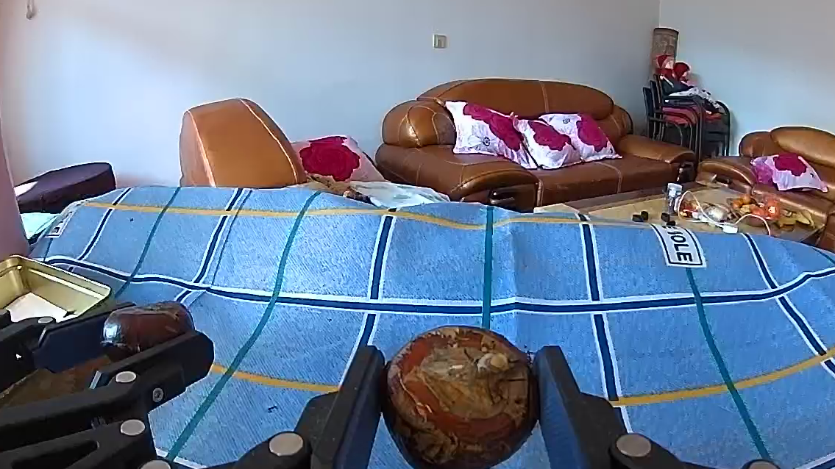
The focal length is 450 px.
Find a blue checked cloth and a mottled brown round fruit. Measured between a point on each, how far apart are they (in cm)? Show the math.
Blue checked cloth: at (816, 364), depth ~ 21.7 cm
Mottled brown round fruit: at (460, 403), depth ~ 10.0 cm
Difference across the image ~ 23.8 cm
Depth difference = 21.7 - 10.0 = 11.7 cm
Straight-line distance = sqrt(difference across the image**2 + depth difference**2) = sqrt(23.8**2 + 11.7**2) = 26.5 cm
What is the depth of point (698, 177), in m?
2.903
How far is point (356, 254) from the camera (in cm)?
32.9
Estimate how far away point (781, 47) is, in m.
2.855
